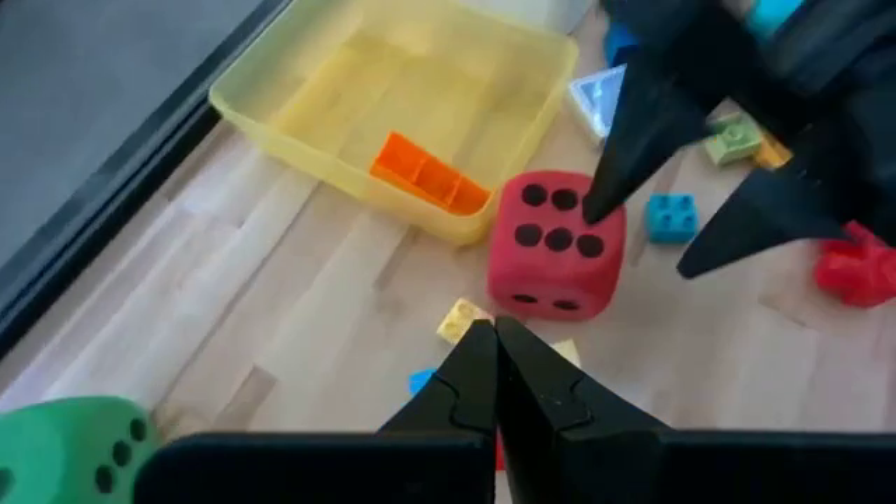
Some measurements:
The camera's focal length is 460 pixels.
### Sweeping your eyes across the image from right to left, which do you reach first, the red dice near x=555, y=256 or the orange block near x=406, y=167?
the red dice

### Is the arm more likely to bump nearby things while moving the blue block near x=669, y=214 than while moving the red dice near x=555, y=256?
no

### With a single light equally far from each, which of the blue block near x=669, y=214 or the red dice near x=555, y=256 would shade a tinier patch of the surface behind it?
the blue block

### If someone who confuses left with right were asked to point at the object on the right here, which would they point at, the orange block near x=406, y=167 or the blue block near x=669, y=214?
the orange block

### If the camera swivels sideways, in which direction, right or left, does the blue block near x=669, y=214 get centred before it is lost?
right

